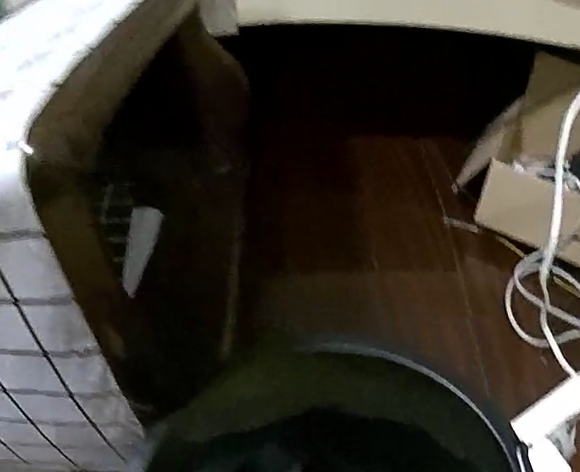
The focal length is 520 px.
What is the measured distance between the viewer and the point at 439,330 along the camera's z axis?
635mm

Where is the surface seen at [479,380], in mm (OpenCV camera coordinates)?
(228, 166, 578)

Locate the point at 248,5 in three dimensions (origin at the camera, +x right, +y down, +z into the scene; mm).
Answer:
(-61, -338, 704)

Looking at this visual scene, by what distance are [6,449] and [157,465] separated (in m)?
0.15

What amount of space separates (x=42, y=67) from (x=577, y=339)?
0.66m

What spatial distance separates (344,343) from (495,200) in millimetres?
486

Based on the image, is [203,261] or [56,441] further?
[203,261]

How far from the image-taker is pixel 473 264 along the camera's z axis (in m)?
0.72

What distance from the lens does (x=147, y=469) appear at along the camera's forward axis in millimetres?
273

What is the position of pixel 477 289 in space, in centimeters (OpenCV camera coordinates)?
(25.7, 6.7, 68.3)

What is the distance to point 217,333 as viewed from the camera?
54.2cm

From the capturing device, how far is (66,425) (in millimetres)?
291

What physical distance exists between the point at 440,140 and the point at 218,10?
19.78 inches

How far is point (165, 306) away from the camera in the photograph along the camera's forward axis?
22.46 inches

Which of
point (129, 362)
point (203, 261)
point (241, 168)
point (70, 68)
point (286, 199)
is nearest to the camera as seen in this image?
point (70, 68)

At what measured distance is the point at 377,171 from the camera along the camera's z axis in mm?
878

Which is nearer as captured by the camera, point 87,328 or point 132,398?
point 87,328

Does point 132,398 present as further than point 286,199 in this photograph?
No

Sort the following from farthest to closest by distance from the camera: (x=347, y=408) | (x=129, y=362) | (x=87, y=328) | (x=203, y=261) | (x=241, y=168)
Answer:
(x=241, y=168) → (x=203, y=261) → (x=347, y=408) → (x=129, y=362) → (x=87, y=328)

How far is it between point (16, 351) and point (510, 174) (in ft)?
2.15

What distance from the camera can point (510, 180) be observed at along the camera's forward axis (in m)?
0.69

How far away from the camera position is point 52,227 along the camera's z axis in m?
0.19

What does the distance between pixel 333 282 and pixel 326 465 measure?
0.32 m
